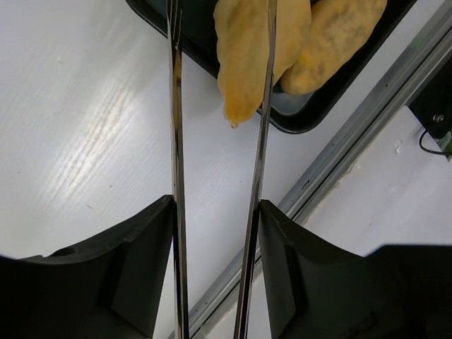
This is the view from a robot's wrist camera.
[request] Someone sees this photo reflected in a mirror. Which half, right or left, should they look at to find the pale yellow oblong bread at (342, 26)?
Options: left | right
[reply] left
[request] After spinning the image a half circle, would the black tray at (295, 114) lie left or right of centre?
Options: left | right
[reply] left
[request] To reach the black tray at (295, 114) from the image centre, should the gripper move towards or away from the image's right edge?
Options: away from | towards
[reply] towards
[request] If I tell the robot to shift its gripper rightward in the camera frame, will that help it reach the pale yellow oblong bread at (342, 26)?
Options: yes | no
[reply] yes
